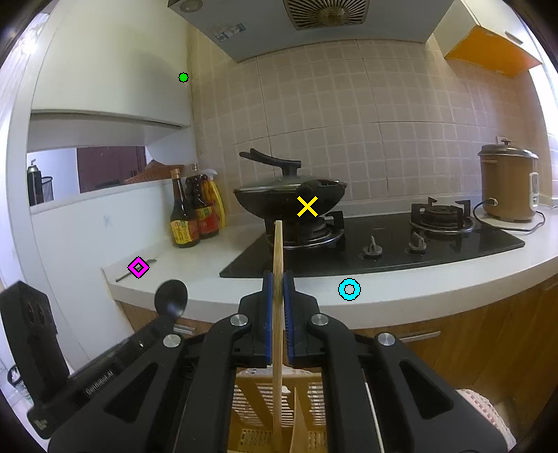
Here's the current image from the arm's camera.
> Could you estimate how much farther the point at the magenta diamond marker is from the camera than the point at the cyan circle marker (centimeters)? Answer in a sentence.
The difference in camera distance, the point at the magenta diamond marker minus the point at the cyan circle marker, is 23.1 cm.
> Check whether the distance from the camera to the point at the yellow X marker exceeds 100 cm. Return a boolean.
false
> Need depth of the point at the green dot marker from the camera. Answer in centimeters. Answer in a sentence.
The point at the green dot marker sits 78.0 cm from the camera.
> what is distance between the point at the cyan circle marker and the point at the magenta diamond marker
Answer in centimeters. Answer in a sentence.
The Euclidean distance from the point at the cyan circle marker to the point at the magenta diamond marker measures 58.0 cm.
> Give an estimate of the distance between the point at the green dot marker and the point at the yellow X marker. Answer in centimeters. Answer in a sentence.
Going straight from the point at the green dot marker to the point at the yellow X marker covers 91.2 cm.
